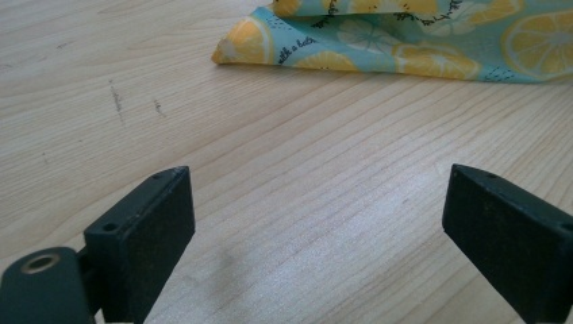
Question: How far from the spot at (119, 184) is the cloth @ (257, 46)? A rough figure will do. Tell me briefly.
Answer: Close to 4 in.

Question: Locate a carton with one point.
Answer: There isn't a carton in this view.

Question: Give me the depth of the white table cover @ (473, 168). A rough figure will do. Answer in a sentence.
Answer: I don't see the white table cover anywhere in the frame.

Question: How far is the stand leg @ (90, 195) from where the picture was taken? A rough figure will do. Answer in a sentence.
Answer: No stand leg in view, so I can't say.

